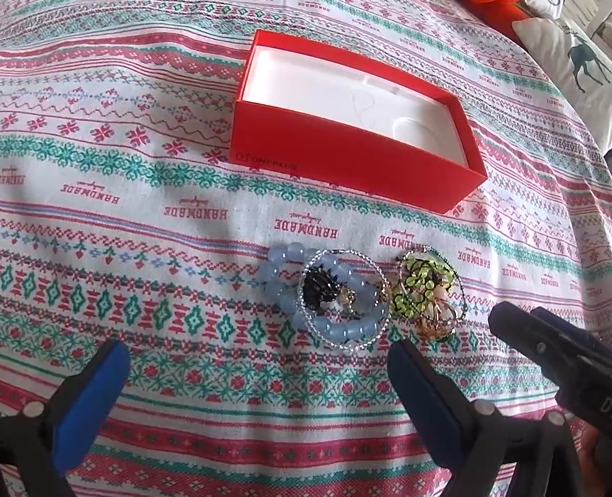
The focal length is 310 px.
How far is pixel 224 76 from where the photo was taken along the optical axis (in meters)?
0.228

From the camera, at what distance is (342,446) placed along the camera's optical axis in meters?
0.145

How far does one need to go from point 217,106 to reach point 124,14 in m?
0.167

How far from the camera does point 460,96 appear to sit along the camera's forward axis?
326 millimetres

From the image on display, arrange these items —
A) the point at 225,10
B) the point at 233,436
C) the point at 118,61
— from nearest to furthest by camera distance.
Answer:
the point at 233,436 < the point at 118,61 < the point at 225,10

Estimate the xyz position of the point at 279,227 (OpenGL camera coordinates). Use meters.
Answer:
(-0.016, 0.012, -0.186)

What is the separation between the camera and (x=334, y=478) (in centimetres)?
13.4

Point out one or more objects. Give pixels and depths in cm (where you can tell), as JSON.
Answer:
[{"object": "deer pillow", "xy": [580, 60]}, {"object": "red box", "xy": [349, 175], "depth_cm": 20.5}, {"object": "pink bead", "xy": [437, 291], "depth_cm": 20.3}]

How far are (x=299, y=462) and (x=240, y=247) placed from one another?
0.123 metres

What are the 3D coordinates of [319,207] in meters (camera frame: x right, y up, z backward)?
(0.009, 0.026, -0.196)

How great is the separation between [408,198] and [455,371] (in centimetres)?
12.8

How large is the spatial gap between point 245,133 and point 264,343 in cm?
12.0

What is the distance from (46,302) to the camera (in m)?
0.124

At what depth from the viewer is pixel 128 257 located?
14.8 cm

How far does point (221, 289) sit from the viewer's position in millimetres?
165

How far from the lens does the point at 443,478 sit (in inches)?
5.90

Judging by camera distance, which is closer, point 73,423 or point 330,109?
point 73,423

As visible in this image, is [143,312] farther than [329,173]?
No
